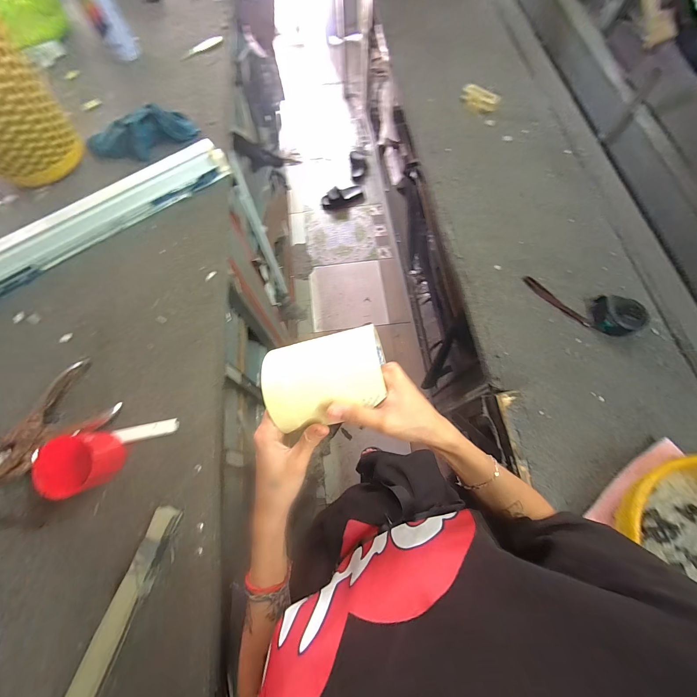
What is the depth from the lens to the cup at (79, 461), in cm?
35.1
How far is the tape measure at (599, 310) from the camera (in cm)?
53.0
